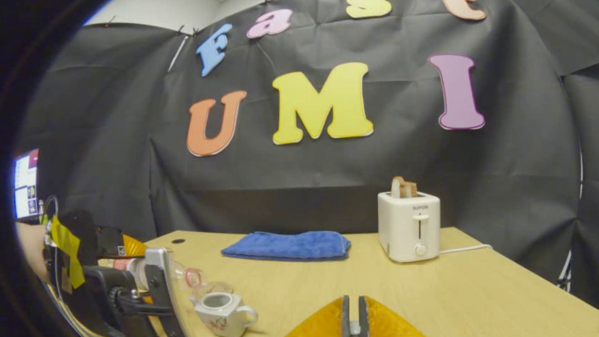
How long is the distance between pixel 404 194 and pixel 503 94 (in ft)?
1.726

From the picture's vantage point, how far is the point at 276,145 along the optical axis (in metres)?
0.853

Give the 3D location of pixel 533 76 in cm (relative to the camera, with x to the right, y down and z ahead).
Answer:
(74.9, -42.1, 42.2)

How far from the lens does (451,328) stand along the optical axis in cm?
19.2

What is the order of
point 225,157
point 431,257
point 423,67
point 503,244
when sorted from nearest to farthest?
1. point 431,257
2. point 503,244
3. point 423,67
4. point 225,157

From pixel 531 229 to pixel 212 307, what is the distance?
2.909 feet

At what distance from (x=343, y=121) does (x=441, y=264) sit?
57.8 centimetres

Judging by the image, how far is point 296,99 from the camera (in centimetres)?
84.5

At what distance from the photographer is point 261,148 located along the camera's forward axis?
34.38 inches

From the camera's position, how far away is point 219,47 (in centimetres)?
108.9

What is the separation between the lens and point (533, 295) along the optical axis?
0.175m

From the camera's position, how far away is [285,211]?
31.80 inches

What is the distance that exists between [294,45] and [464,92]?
715 mm

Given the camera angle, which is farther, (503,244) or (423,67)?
(423,67)

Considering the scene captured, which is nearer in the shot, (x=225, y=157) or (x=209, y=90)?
(x=225, y=157)

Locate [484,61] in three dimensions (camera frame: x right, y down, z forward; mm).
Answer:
(582, -456, 525)

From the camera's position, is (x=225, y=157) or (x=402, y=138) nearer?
(x=402, y=138)

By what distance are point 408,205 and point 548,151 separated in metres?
0.563

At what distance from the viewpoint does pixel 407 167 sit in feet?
2.178

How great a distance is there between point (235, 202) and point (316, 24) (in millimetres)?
933

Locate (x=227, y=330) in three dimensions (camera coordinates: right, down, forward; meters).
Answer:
(-0.119, 0.238, 0.234)

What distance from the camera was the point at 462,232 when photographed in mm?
579

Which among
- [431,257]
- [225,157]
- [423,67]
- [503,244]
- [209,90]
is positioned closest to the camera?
[431,257]
